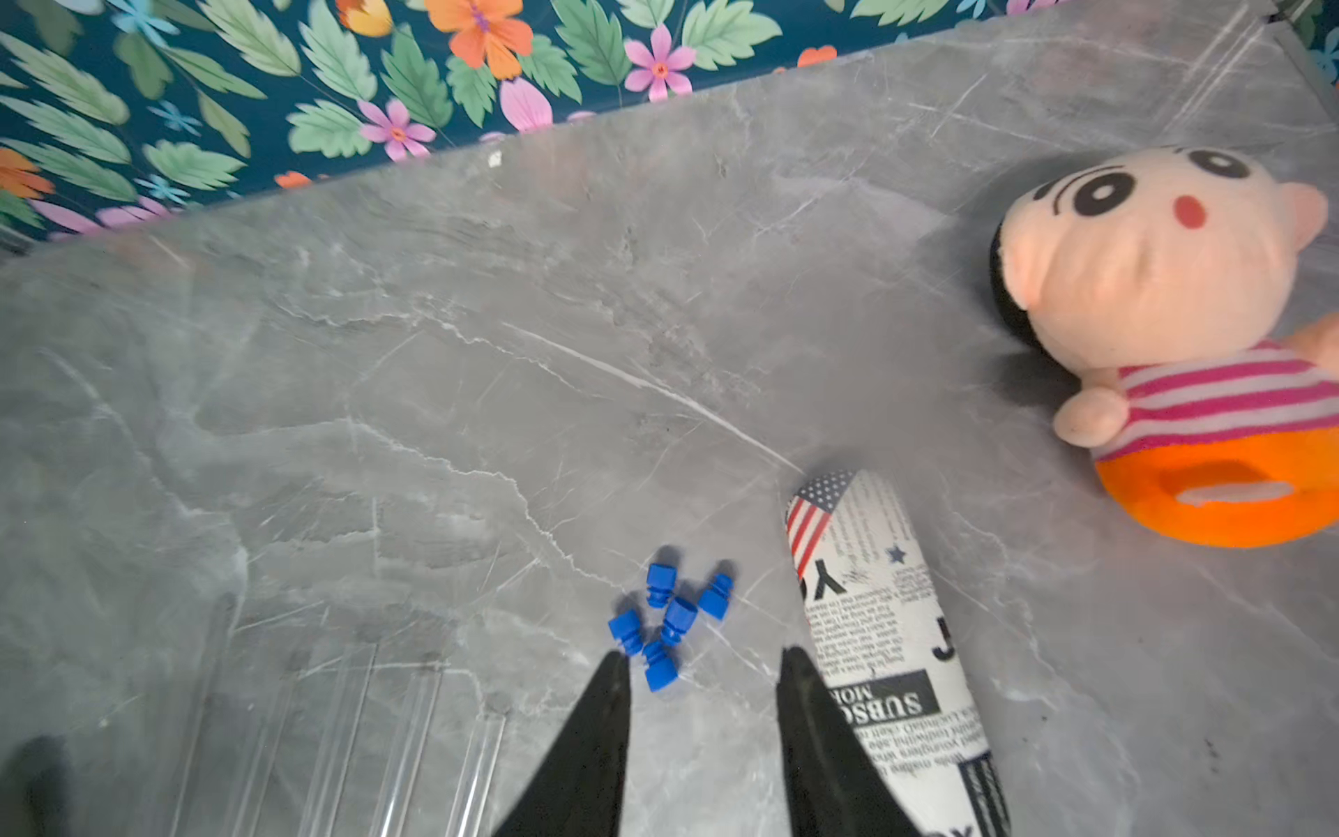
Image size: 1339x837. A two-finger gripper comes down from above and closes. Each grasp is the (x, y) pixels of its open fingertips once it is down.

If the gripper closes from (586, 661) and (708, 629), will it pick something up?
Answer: No

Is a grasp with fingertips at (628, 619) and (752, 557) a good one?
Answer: No

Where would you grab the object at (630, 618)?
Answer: [[632, 566], [705, 645]]

